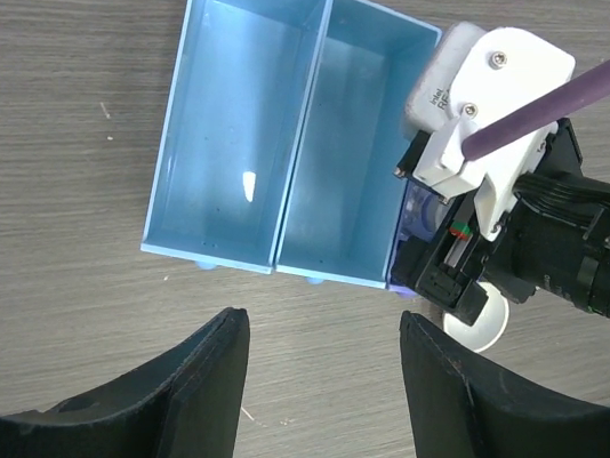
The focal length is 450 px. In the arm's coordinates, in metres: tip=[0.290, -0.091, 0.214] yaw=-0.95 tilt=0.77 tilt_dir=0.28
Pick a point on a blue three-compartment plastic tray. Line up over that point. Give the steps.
Blue three-compartment plastic tray: pixel (275, 122)
Spot straight below the gripper: (260, 259)
Gap right in the image ≈ 0.024 m
Gap up in the image ≈ 0.090 m
Image right, in the arm's axes = (cos(yaw), sin(yaw)) = (cos(-0.95), sin(-0.95)) = (0.582, -0.813)
Image up, in the arm's axes = (-sin(yaw), cos(yaw)) = (0.813, 0.582)
Move = gap right × image right + gap up × image up = 0.024 × (0.582, -0.813) + 0.090 × (0.813, 0.582) = (0.087, 0.033) m
Goal = tip + move = (0.290, -0.091) + (0.087, 0.033) = (0.377, -0.058) m
Length of the move = √(0.087² + 0.033²) = 0.093 m
Already lined up (within 0.02 m)? 0.093 ≥ 0.02, so no
